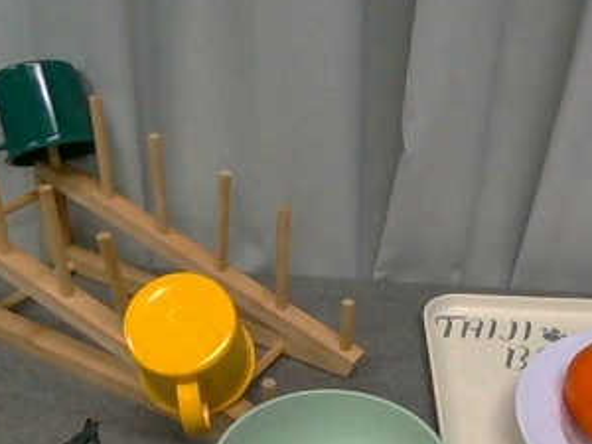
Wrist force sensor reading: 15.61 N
<question>Could you figure out which of the point at (208, 174) and the point at (210, 407) is farther away?</question>
<answer>the point at (208, 174)</answer>
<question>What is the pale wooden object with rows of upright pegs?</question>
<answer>A wooden drying rack</answer>
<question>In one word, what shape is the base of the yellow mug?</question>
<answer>Round</answer>
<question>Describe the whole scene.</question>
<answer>A wooden rack with upright pegs stands on a dark grey surface in front of a grey curtain, holding a dark green mug and a yellow mug. A pale green rounded dish is partly in view at the bottom. On the right is a cream tray with dark lettering, along with a pale lavender dish holding a round orange-red item.</answer>
<question>Camera distance of the dark green mug at (42, 109) in mm?</question>
<answer>roughly 653 mm</answer>
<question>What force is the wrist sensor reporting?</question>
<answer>15.61 N</answer>
<question>What's the 3D distance the dark green mug at (42, 109) to the point at (111, 18) in mm?</question>
<answer>roughly 90 mm</answer>
